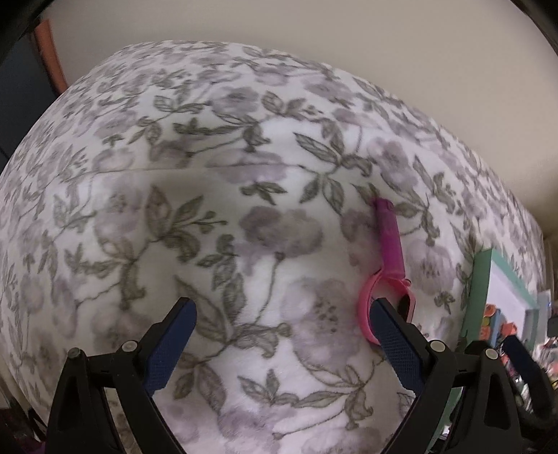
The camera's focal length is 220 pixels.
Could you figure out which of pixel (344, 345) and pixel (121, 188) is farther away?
pixel (121, 188)
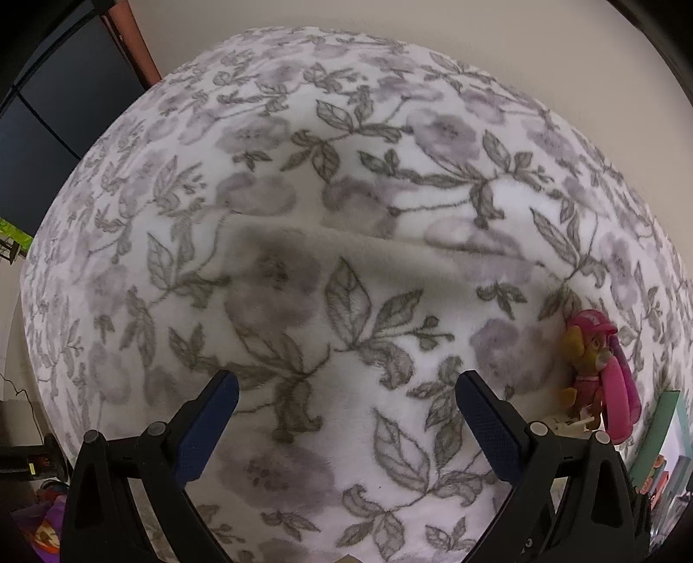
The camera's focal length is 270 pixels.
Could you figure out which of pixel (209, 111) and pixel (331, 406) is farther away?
pixel (209, 111)
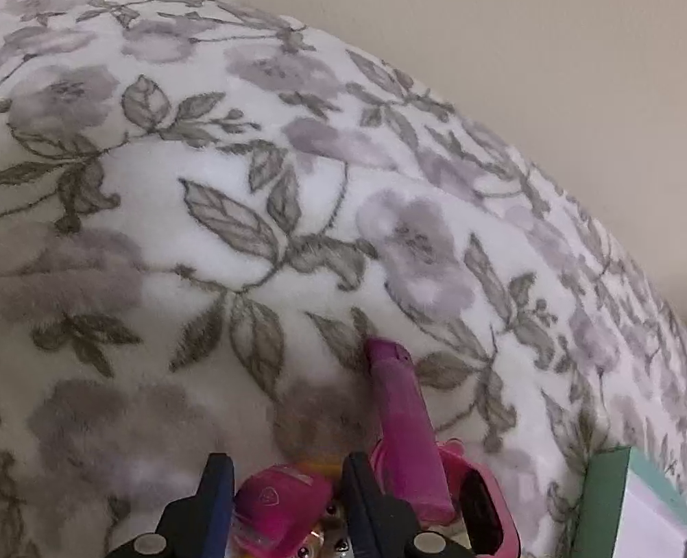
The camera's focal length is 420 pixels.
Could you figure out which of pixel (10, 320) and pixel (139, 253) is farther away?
pixel (139, 253)
